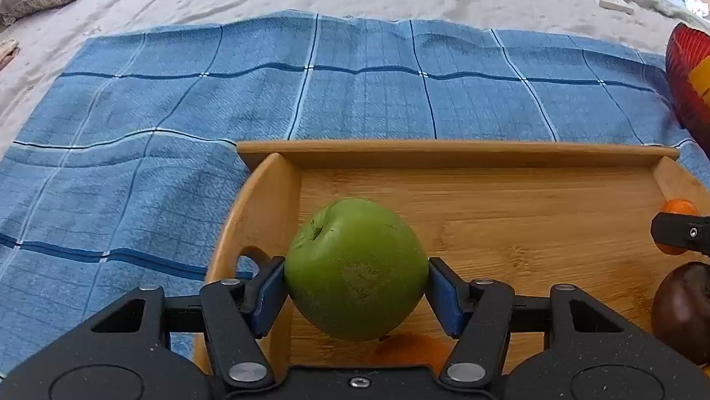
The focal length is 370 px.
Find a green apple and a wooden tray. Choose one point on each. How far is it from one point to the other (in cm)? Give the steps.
Green apple: at (356, 265), depth ~ 12.0 cm
Wooden tray: at (531, 216), depth ~ 22.4 cm
Offset across the image ~ 11.3 cm
Depth offset = 22.4 - 12.0 = 10.4 cm
Straight-line distance = sqrt(offset across the image**2 + depth offset**2) = sqrt(11.3**2 + 10.4**2) = 15.4 cm
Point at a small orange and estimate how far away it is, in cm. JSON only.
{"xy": [404, 349], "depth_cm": 13.6}
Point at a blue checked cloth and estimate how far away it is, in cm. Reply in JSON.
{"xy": [115, 189], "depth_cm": 22.7}
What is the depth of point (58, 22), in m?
0.562
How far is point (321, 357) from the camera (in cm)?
16.4
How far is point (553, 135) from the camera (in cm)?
28.9
